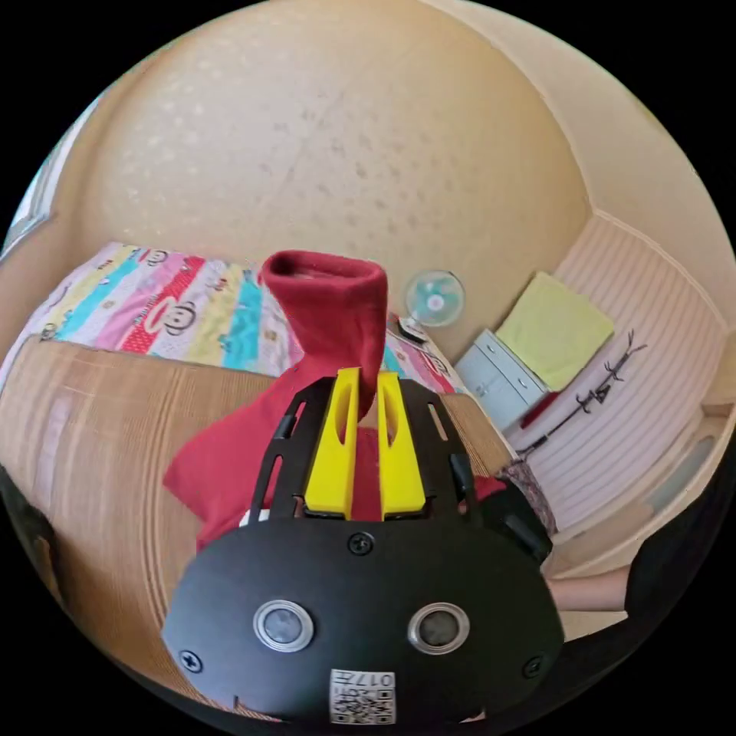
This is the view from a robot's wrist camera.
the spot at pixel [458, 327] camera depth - 228.8 cm.
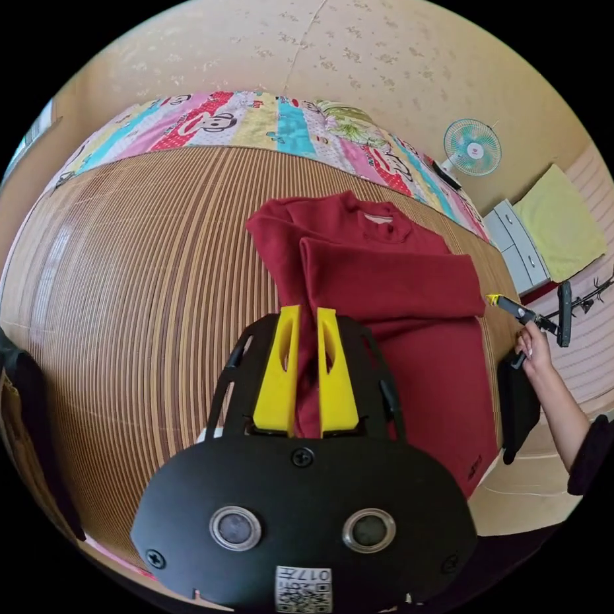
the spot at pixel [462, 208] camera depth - 80.6 cm.
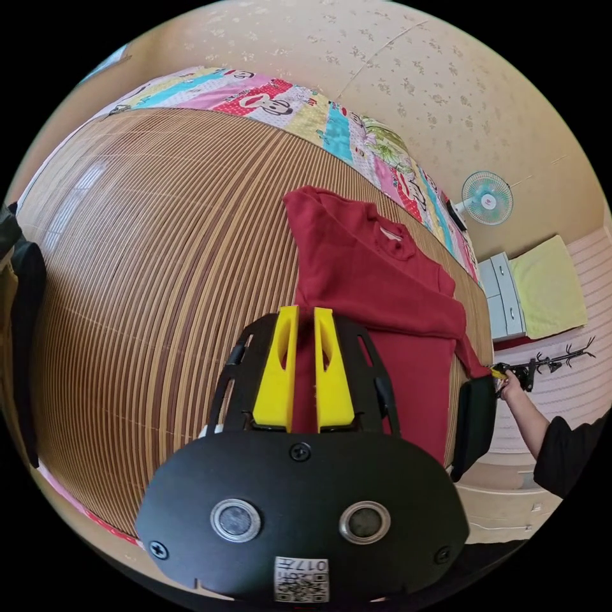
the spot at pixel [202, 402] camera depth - 18.3 cm.
